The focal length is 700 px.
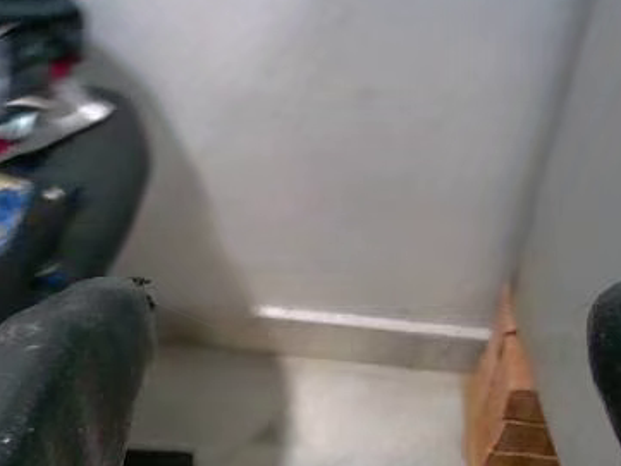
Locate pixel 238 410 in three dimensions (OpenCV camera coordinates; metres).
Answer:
(-0.101, 0.250, 0.978)

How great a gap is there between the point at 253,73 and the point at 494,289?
43.4 cm

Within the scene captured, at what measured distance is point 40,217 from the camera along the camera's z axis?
1.763 ft

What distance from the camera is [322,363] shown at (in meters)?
1.054

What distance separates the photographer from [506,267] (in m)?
0.936

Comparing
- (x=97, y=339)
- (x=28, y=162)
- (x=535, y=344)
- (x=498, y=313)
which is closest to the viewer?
(x=97, y=339)

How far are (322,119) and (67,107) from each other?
304mm

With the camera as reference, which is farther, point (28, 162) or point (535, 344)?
point (535, 344)

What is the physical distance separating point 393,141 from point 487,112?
0.381 feet

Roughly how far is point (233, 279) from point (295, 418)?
0.214m

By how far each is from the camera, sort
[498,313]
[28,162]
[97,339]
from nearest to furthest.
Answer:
[97,339], [28,162], [498,313]

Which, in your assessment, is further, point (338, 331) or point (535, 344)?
point (338, 331)

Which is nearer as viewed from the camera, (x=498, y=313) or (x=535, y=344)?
(x=535, y=344)

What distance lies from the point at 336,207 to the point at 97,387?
0.835 meters

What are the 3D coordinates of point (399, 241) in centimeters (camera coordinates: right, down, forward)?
(11.9, 1.2, 93.0)

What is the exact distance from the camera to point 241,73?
828 millimetres

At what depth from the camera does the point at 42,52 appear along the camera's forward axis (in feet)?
2.105

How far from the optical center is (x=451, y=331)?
1.002 meters

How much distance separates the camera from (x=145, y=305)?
0.337ft

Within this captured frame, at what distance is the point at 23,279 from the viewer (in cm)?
50.0

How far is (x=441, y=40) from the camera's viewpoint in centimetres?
78.8

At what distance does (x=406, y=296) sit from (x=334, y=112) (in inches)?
11.41

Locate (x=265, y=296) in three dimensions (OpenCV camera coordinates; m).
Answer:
(-0.063, 0.092, 1.007)
